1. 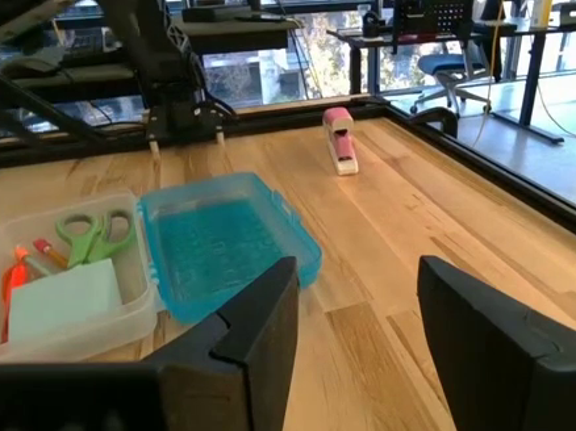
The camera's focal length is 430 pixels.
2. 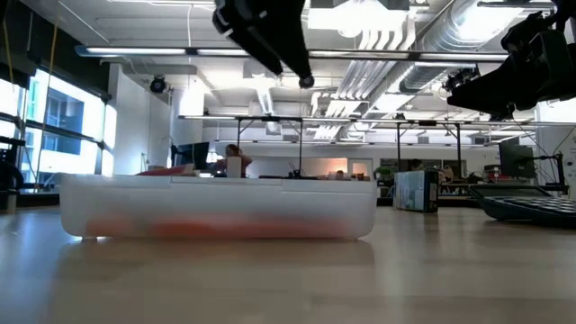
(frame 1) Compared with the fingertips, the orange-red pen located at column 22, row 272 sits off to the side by 0.29 m to the left.
